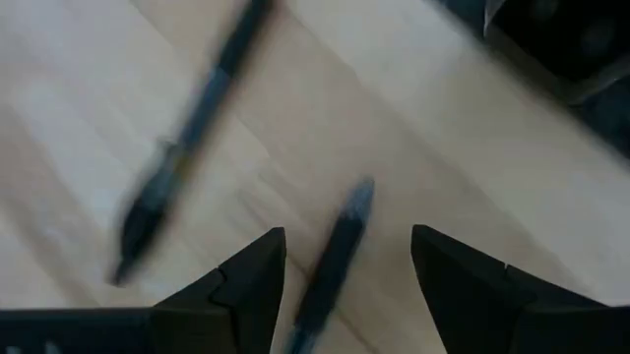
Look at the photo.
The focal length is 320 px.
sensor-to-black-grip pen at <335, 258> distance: 4.3 inches.
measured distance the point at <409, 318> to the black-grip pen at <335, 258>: 1.2 inches.
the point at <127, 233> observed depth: 4.6 inches.
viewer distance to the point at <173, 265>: 4.5 inches.
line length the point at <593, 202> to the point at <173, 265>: 5.8 inches.
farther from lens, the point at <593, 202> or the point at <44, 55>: The point at <44, 55>.
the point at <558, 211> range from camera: 4.3 inches.
